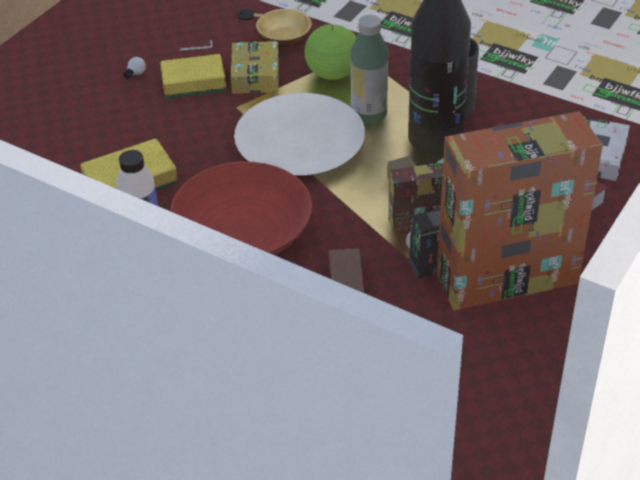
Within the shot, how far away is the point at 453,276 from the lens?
1.41 m

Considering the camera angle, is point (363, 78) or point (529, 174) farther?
point (363, 78)

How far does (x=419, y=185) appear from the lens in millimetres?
1487

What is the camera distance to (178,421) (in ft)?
3.24

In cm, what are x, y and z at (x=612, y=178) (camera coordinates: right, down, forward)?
(38.5, -8.1, 159.3)

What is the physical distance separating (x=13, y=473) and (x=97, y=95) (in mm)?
675

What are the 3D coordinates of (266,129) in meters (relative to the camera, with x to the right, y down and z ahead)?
(-0.075, -0.154, 1.684)

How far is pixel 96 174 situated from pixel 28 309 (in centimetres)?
59.8

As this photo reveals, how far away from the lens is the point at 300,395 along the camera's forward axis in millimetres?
861

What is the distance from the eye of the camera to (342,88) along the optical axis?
1.75 m

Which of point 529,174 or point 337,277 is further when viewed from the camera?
point 337,277

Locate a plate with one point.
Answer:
[300, 133]

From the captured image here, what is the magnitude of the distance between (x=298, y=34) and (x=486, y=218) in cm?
62.4

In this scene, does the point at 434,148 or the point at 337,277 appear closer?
the point at 337,277

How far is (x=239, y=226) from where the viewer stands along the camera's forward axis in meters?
1.54

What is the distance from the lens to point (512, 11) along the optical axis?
3.50 metres

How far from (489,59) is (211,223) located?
6.379 ft

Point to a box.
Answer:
(254, 67)

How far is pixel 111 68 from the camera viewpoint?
5.922 feet
